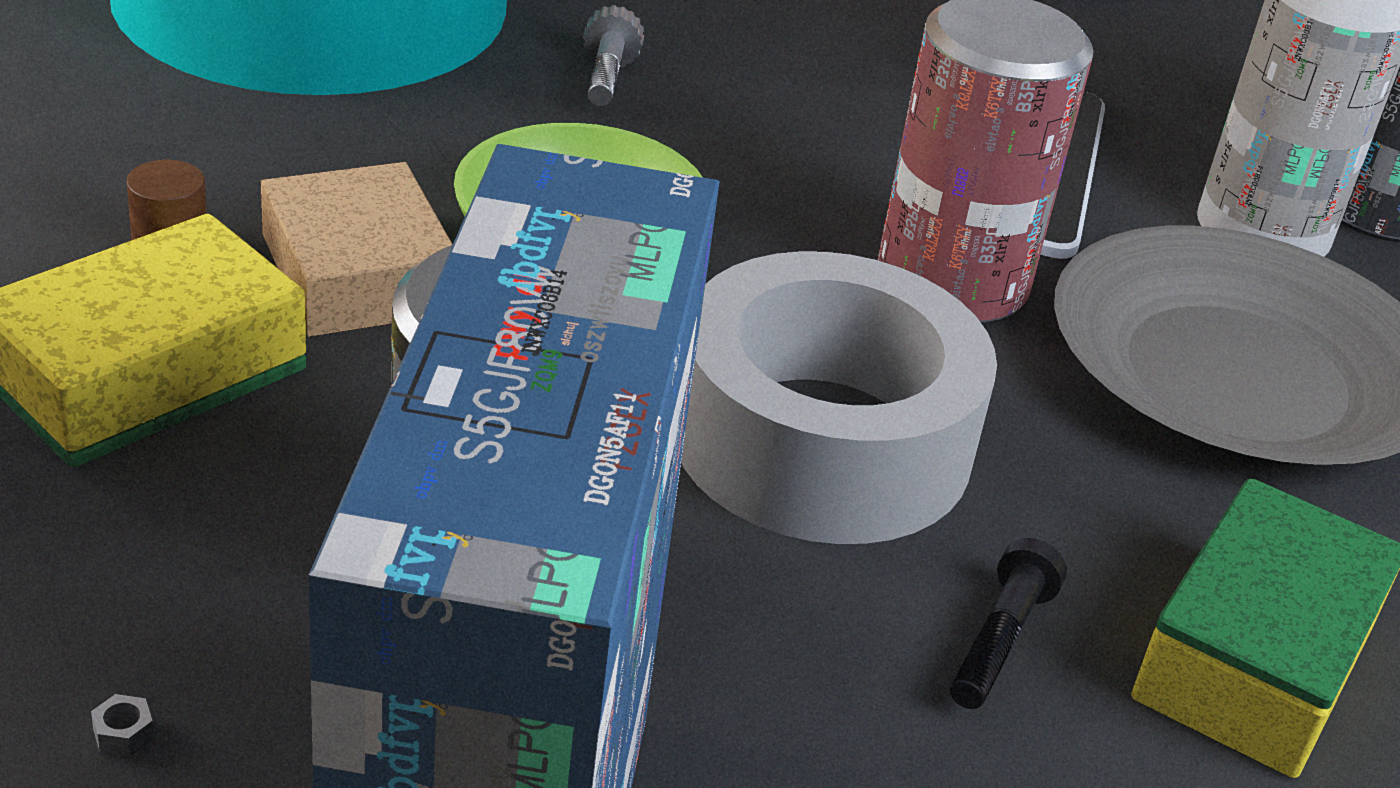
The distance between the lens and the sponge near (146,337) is 26.3 inches.
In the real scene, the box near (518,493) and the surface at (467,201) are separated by 16.8 inches, point to point.
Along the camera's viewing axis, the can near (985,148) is 29.0 inches out.
